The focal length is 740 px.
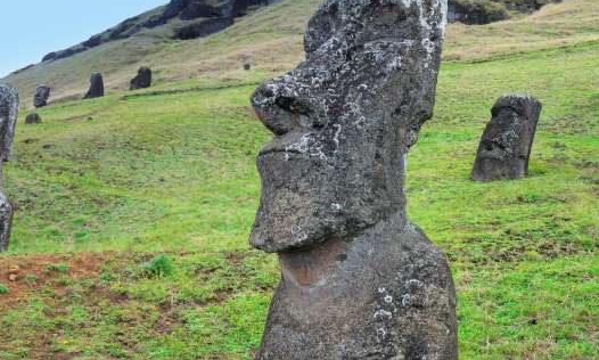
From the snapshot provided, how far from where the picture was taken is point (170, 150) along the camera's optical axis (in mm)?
27851

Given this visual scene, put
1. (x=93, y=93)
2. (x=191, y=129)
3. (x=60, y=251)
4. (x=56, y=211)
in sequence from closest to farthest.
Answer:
(x=60, y=251), (x=56, y=211), (x=191, y=129), (x=93, y=93)

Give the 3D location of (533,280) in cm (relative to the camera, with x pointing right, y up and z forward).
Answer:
(331, -142, 1030)

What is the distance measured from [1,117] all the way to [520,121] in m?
12.7

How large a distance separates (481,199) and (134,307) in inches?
357

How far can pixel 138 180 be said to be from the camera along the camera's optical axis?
24.7 metres

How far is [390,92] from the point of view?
6171 mm

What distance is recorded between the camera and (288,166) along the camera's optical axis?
614 centimetres

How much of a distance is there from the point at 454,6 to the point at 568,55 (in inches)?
1276

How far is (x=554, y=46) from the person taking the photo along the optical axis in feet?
154

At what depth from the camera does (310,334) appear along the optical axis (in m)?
6.01

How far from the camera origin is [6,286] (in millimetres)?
10587

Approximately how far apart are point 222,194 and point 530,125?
9.03 metres

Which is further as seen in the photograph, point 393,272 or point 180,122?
point 180,122

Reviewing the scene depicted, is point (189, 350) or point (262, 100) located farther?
point (189, 350)

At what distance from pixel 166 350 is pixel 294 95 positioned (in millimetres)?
4048

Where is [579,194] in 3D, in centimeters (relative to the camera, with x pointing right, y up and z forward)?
(606, -31, 1576)

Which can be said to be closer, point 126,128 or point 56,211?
point 56,211

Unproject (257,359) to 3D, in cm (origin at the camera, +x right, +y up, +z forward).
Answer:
(-36, -156, 647)

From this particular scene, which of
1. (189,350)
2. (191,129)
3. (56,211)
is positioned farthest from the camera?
(191,129)

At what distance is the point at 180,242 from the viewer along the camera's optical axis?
1576cm

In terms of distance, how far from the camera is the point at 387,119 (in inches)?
243

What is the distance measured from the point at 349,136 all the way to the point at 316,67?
2.22 feet
